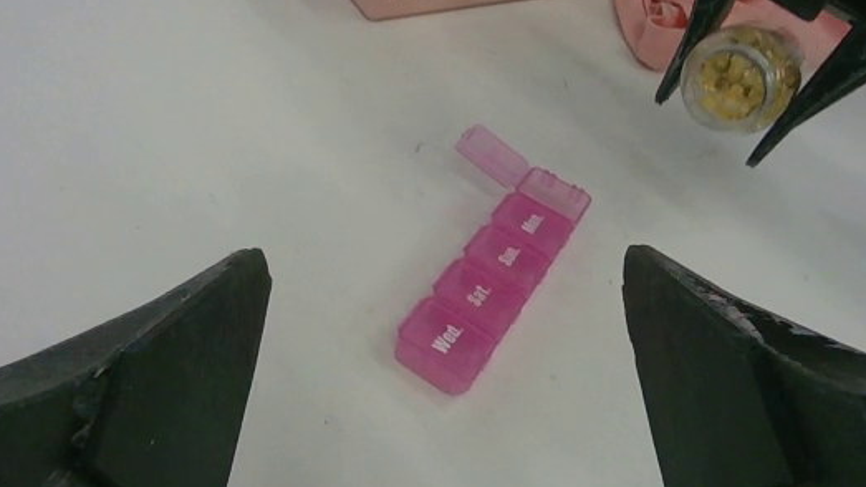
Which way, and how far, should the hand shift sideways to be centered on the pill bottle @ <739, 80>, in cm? right: 13.0
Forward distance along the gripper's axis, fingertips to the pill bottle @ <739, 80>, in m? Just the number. 0.134
